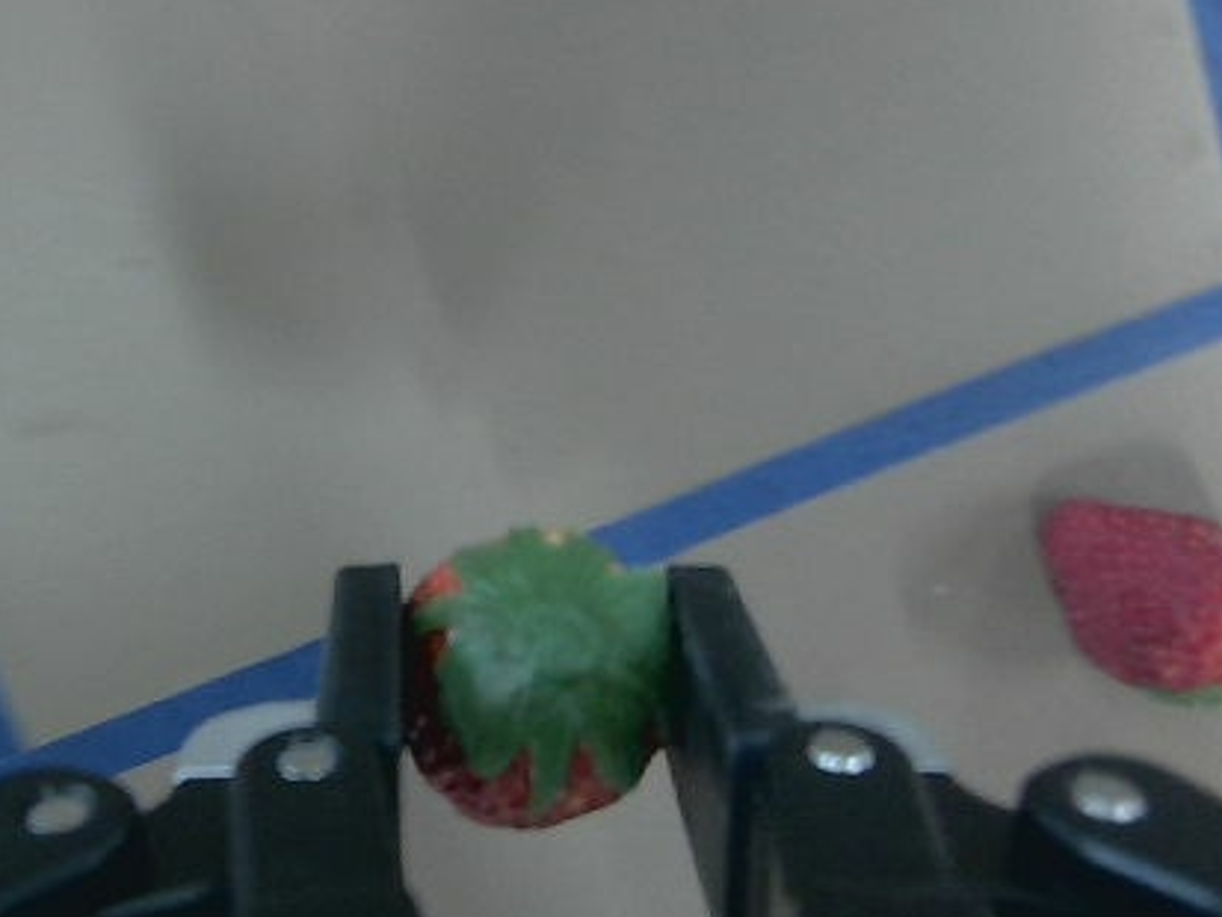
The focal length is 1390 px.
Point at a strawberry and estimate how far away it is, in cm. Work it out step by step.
Position in the image: (537, 637)
Edges: (537, 530), (537, 826)
Span in pixels = 826 - 530 = 296 px
True span ≈ 3.1 cm
Distance = focal length · true span / span in pixels = 1390 · 3.1 / 296 = 14.6 cm
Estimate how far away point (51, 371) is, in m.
0.217
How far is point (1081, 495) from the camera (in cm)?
24.8
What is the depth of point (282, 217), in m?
0.218
